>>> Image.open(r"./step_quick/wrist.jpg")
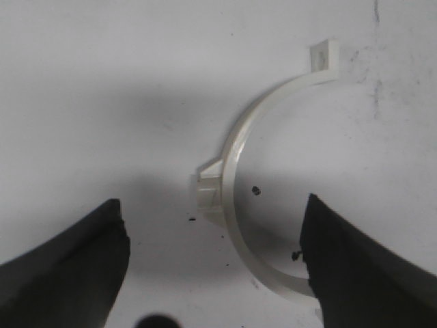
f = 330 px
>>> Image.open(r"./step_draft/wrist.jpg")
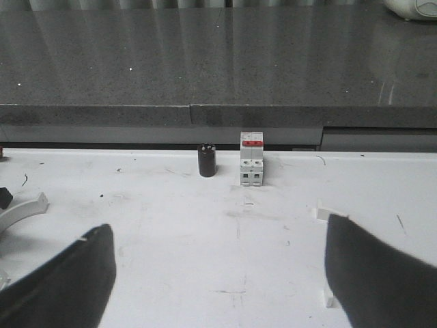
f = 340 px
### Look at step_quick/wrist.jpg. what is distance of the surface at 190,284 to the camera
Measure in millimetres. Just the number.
177

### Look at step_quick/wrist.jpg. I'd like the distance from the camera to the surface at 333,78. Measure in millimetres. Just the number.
181

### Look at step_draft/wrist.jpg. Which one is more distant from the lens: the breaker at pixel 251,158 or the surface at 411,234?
breaker at pixel 251,158

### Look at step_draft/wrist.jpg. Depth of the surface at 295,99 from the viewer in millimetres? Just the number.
563

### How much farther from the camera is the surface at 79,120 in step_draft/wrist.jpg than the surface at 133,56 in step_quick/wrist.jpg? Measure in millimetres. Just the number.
431

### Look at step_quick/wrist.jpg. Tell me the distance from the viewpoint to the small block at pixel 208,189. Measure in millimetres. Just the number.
169

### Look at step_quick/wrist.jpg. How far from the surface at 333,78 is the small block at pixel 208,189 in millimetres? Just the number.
89

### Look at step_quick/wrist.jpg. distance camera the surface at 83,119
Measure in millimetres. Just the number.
166

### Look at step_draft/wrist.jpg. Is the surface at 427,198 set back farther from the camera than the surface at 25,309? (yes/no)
Yes.

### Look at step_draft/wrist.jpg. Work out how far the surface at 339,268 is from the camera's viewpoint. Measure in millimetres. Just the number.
106

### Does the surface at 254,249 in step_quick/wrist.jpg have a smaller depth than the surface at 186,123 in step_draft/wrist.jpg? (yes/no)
Yes.

